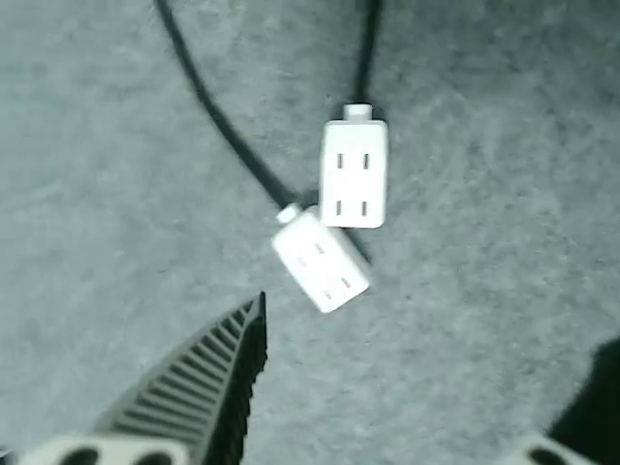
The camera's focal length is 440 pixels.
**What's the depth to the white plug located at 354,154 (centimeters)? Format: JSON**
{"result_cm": 19.9}

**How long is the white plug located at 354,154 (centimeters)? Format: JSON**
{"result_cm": 5.8}

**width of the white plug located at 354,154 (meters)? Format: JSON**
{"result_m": 0.029}

